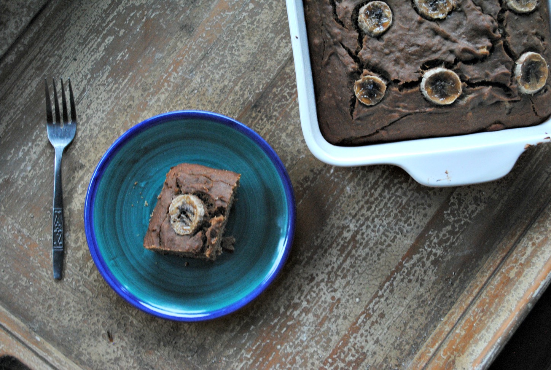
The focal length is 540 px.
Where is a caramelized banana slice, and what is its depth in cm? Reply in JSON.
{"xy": [185, 213], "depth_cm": 42.4}
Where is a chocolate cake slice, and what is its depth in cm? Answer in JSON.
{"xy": [191, 211], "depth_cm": 42.3}
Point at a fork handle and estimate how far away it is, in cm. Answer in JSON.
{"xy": [57, 218], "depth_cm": 47.1}
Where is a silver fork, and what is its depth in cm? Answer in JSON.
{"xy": [59, 144], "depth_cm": 47.5}
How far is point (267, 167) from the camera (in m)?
0.45
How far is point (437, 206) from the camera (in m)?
0.47
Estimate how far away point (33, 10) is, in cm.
48.2
